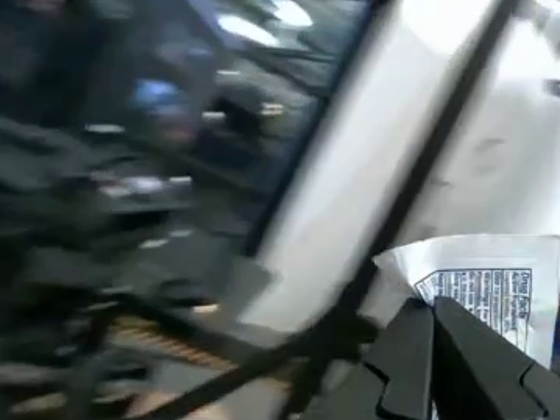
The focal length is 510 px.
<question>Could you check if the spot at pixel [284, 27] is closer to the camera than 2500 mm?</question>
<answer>yep</answer>
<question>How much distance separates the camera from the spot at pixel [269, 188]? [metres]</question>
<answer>Estimated at 1.145 m.</answer>
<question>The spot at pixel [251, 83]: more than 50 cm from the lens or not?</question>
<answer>yep</answer>
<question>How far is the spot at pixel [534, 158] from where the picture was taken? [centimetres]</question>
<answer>I'd estimate 157.5 cm.</answer>
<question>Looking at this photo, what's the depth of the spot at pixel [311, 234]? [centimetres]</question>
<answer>About 133.3 cm from the camera.</answer>
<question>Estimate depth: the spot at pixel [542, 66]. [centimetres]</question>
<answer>That's 152.9 cm.</answer>
